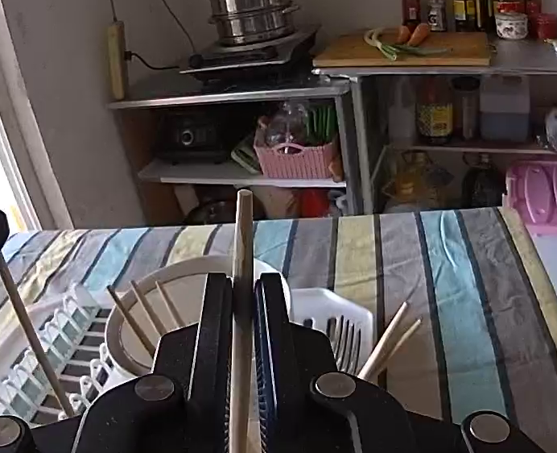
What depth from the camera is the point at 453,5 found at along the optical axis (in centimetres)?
130.9

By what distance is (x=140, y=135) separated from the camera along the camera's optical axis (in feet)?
5.050

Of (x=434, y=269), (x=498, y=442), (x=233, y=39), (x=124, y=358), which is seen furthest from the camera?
(x=233, y=39)

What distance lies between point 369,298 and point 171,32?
1.431 meters

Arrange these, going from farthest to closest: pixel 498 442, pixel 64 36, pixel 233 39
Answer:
pixel 233 39, pixel 64 36, pixel 498 442

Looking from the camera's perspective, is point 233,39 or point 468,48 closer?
point 468,48

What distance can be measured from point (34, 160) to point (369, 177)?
92.6 cm

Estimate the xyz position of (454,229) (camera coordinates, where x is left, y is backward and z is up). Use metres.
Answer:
(-0.206, -0.558, -0.007)

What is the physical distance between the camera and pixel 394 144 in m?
1.488

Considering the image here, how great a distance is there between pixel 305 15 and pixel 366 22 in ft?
0.681

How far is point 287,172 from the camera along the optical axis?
4.380ft

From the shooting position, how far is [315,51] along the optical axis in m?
1.463

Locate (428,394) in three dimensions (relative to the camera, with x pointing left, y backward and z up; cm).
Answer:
(-12.2, -37.5, -13.8)

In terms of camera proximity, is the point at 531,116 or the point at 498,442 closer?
the point at 498,442

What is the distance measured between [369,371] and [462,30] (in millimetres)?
1356

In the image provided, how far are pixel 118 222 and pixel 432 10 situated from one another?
3.866 ft

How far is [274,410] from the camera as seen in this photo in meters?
0.080

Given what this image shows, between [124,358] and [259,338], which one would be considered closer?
[259,338]

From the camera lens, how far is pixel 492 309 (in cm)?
43.9

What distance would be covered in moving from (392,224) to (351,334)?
19.4cm

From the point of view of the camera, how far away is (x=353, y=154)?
1.262 meters

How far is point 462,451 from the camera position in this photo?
7.0 centimetres

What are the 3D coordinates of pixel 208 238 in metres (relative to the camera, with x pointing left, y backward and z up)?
(0.088, -0.624, -0.015)
